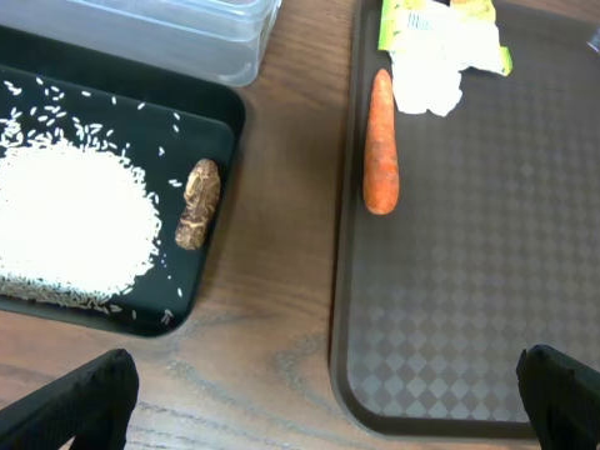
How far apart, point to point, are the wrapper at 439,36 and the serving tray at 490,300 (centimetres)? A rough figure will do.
24 centimetres
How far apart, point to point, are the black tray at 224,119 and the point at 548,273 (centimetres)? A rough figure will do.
31 centimetres
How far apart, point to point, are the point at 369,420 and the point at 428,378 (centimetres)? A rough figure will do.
6 centimetres
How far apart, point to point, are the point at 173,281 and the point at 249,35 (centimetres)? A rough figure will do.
19 centimetres
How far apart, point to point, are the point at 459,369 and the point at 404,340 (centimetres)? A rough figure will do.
5 centimetres
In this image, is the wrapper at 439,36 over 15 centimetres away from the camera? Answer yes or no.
yes
